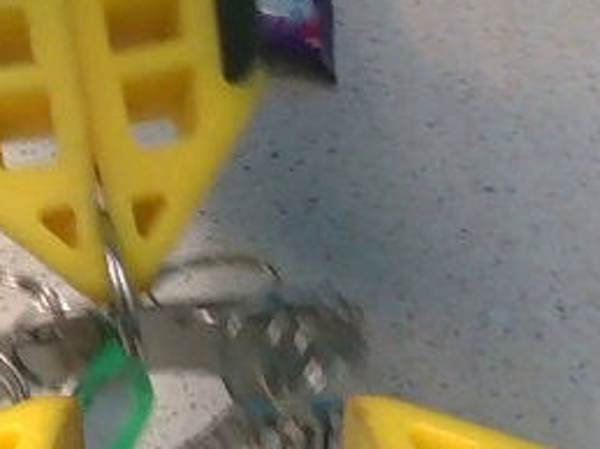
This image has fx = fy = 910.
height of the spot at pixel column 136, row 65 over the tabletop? approx. 0.23 meters
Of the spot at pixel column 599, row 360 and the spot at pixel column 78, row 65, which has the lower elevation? the spot at pixel column 599, row 360
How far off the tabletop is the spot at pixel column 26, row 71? approx. 0.23 meters
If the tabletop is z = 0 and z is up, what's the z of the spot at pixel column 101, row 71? approx. 0.23 meters
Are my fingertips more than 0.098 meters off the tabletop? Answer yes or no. yes
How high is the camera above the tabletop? approx. 0.32 meters
